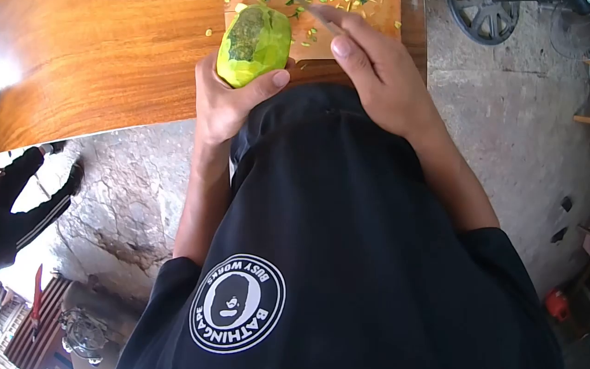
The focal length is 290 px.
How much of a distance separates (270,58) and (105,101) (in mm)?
568

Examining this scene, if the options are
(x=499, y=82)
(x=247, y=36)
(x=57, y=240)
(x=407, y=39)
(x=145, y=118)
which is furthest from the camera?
(x=57, y=240)

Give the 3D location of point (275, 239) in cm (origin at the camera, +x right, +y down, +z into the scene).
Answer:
(-1.6, 4.5, 23.2)

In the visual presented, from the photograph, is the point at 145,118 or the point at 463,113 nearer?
the point at 145,118

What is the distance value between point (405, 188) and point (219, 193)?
0.721 feet

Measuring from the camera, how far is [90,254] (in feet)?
6.718

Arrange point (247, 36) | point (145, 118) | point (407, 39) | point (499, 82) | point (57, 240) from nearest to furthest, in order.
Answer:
1. point (247, 36)
2. point (407, 39)
3. point (145, 118)
4. point (499, 82)
5. point (57, 240)

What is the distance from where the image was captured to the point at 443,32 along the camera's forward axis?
3.809 ft

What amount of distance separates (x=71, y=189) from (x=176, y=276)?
185.1cm

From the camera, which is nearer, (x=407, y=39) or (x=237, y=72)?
(x=237, y=72)

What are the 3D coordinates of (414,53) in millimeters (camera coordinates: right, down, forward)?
(263, -279, 531)

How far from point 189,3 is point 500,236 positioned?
692 mm

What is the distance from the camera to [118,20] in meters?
0.476

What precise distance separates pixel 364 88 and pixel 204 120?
0.165 meters

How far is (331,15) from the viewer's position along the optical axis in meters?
0.213

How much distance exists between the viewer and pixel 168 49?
527 millimetres

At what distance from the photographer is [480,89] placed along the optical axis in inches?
51.48

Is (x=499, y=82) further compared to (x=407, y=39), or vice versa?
(x=499, y=82)

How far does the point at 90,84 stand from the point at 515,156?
228.8cm

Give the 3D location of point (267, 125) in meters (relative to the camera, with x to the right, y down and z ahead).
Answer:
(-0.042, -0.088, 0.423)

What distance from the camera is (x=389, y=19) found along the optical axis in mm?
483

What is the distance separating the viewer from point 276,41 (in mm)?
244

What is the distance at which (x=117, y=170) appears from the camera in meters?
1.623
